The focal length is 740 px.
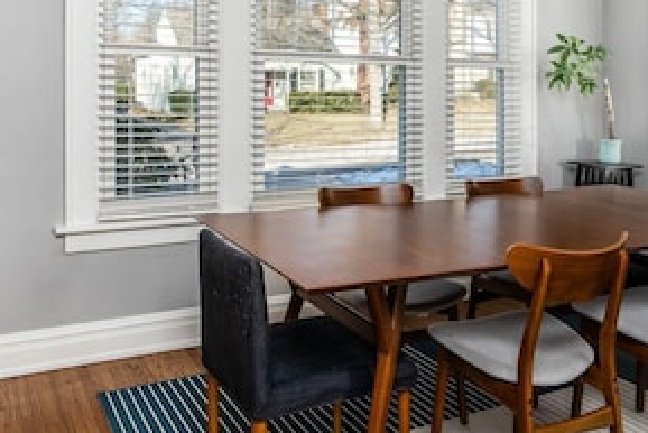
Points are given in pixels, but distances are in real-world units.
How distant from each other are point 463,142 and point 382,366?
2616 mm

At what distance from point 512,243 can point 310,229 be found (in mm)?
666

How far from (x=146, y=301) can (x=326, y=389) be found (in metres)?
1.80

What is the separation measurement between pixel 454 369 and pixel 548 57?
2.76 metres

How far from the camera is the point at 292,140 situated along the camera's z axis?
12.8ft

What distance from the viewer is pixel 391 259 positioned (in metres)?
2.00

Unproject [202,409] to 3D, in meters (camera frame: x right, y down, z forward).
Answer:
(-0.46, 0.74, 3.04)

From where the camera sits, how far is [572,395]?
2875 millimetres

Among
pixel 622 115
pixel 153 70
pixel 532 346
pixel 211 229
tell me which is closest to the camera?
pixel 532 346

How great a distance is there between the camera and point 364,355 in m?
2.17

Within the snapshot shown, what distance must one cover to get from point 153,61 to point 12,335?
4.43 feet

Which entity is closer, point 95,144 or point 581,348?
point 581,348

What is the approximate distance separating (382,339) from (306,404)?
293mm

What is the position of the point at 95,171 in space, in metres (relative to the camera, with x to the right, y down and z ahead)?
(-1.01, -0.21, 3.43)

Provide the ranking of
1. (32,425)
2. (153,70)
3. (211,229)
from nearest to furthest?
(211,229) < (32,425) < (153,70)

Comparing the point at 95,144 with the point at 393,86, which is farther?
the point at 393,86

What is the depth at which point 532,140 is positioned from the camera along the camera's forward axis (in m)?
4.46

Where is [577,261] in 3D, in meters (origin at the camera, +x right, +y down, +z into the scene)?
(0.66, 0.12, 1.87)

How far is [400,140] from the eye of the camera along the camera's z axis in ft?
13.7

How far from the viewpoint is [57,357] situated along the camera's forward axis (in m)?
3.49

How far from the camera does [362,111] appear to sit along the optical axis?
4.04 metres

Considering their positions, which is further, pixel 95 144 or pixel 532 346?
pixel 95 144

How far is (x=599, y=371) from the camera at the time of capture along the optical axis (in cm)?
212
